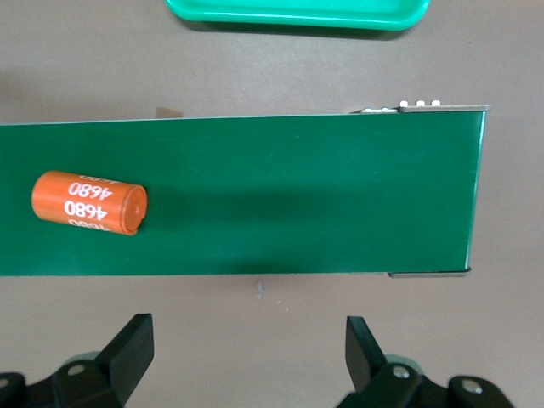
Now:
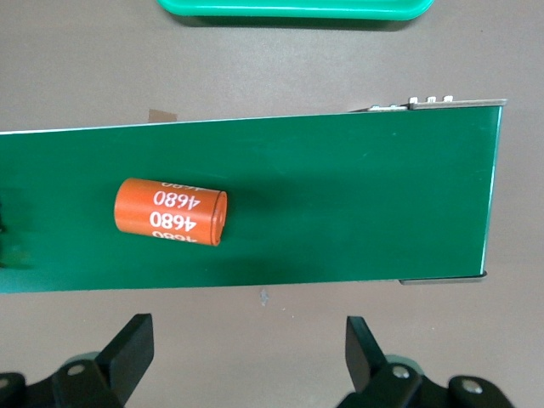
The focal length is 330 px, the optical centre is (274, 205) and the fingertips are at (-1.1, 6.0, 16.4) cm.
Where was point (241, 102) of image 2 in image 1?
[244, 102]
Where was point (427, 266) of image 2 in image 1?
[414, 260]
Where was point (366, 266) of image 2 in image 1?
[356, 258]
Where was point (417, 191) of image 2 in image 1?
[405, 189]
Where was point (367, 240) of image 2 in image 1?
[357, 234]
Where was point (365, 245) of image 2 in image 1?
[355, 238]
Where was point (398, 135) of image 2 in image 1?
[387, 136]
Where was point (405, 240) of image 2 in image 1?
[394, 235]
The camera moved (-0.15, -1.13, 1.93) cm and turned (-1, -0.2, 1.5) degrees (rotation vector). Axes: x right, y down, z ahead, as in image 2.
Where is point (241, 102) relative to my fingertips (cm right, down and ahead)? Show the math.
Same point in image 1: (244, 102)
Lens distortion: small
Without the rotation = (244, 102) rotated by (1, 0.2, -1.5) degrees = (242, 96)
Shift in y = 96 - 102 = -6 px, too small to triangulate
Depth: about 33.3 cm
Right of the camera = (x - centre x) * depth / focal length = (241 - 274) * 33.3 / 330 = -3.3 cm
Down from the camera = (y - centre y) * depth / focal length = (102 - 205) * 33.3 / 330 = -10.4 cm
Offset = (right, down, depth) - fingertips = (-3.3, -10.4, 33.3) - (-1.1, 6.0, 16.4) = (-2.2, -16.4, 16.9) cm
Is that point where the fingertips would close? no
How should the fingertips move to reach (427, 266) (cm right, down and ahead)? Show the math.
Same point in image 1: (414, 260)
Lens distortion: small
Without the rotation = (414, 260) rotated by (1, 0.2, -1.5) degrees = (416, 250)
Shift in y = 250 - 266 = -16 px
Pixels from centre = 250 - 205 = 45 px
Depth = (focal length * move down - pixels from centre * move ahead) / shift = (330 * (-1.13) - 45 * 1.93) / (-16) = (-372.9 - 86.85) / (-16) = -459.75 / (-16) = 28.7 cm
Right of the camera: about 13.5 cm
Down from the camera: about 5.4 cm
Offset = (right, down, depth) - fingertips = (13.5, 5.4, 28.7) - (-1.1, 6.0, 16.4) = (14.6, -0.6, 12.3) cm
Is that point where the fingertips would close? no
